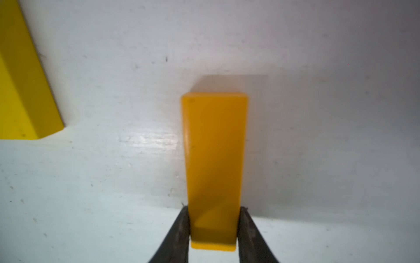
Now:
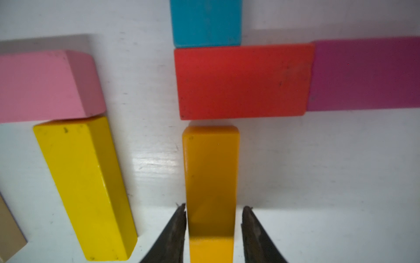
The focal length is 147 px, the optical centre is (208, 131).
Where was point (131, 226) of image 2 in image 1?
[47, 103]
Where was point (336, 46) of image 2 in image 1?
out of view
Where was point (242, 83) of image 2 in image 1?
out of view
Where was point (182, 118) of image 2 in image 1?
moved
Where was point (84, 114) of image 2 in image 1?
out of view
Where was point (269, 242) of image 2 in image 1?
on the gripper
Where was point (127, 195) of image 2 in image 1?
[39, 56]
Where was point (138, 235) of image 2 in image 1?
[65, 125]
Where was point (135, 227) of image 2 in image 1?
[57, 110]
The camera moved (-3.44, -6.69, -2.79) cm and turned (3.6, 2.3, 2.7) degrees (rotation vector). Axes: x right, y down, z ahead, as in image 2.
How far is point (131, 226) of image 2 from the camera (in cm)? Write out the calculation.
In image 1: (47, 103)
Lens distortion: small, but non-square pixels can throw off triangulation
Depth ≈ 10.2 cm
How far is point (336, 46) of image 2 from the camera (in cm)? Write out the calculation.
In image 1: out of view, so can't triangulate
Depth ≈ 6.1 cm
